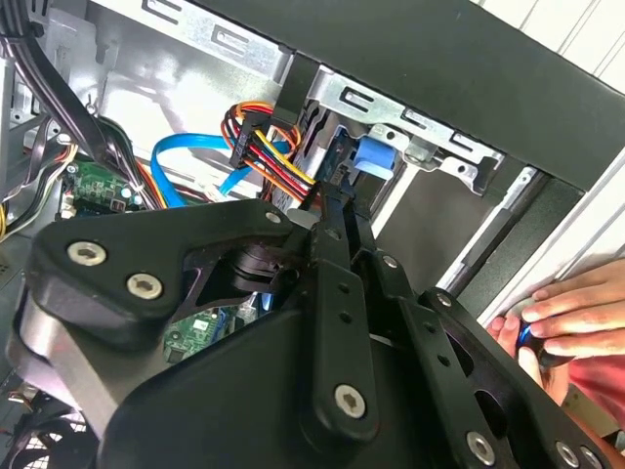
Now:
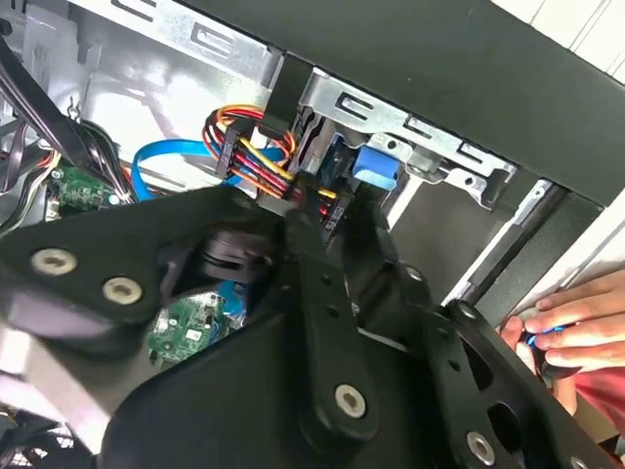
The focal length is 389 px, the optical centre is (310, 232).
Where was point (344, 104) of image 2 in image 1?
[347, 97]
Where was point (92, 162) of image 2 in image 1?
[109, 156]
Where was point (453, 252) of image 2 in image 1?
[449, 238]
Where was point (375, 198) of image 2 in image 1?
[372, 187]
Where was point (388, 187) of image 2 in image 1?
[385, 176]
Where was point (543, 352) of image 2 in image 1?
[540, 340]
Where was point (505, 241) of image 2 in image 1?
[495, 224]
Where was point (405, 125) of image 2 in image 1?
[402, 117]
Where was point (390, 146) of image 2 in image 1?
[388, 136]
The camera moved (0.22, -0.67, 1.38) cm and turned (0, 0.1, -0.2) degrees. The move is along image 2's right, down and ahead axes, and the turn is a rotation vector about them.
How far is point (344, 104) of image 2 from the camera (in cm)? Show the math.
In image 1: (347, 97)
Lens distortion: small
With the camera's turn undone = (347, 97) rotated by (0, -0.1, 0.2) degrees = (347, 97)
Disparity in y = 97 − 104 = -7 px, too small to triangulate
Estimated depth ≈ 12.4 cm
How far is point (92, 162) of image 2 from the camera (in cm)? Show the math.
In image 1: (109, 156)
Lens distortion: small
With the camera's turn undone = (109, 156) rotated by (0, -0.1, 0.2) degrees = (108, 155)
Disparity in x = 108 − 92 = 16 px
Pixels from centre = 108 − 310 = -202 px
Depth = (focal length × move right − pixels from centre × move ahead) / disparity = (389 × 0.22 − (-202) × 1.38) / 16 = (85.58 − (-278.76)) / 16 = 364.34 / 16 = 22.8 cm
